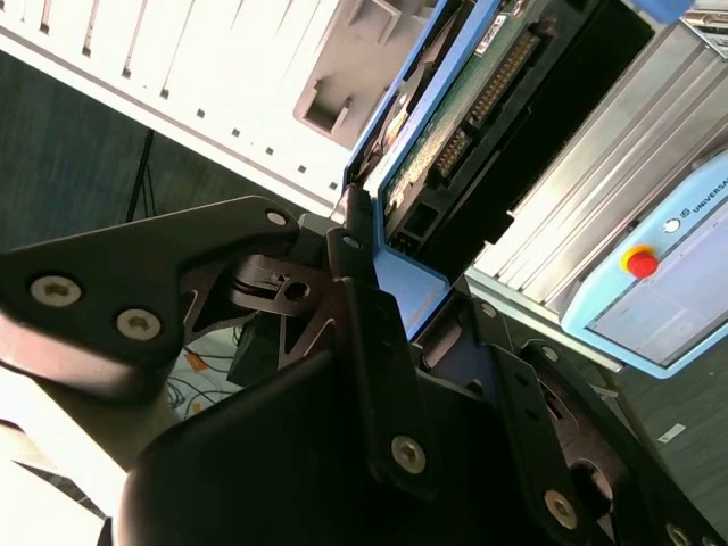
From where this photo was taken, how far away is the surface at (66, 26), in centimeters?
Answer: Approx. 43.1 centimeters
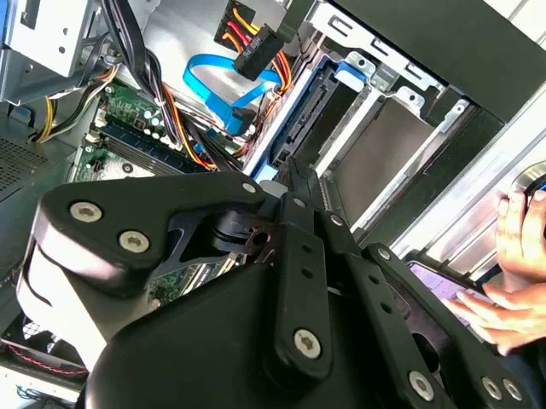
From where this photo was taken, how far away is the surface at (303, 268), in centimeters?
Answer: Approx. 8.7 centimeters
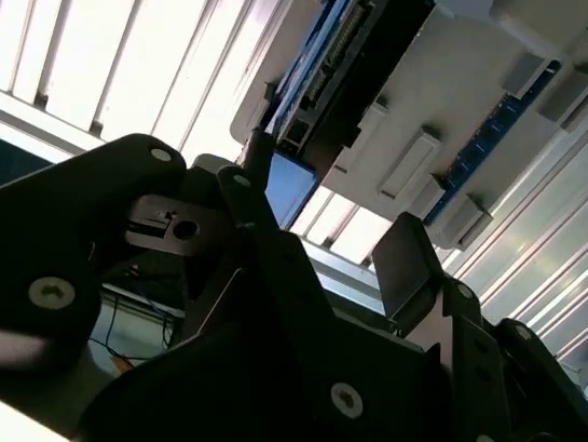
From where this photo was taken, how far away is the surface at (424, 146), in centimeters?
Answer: Approx. 29.8 centimeters
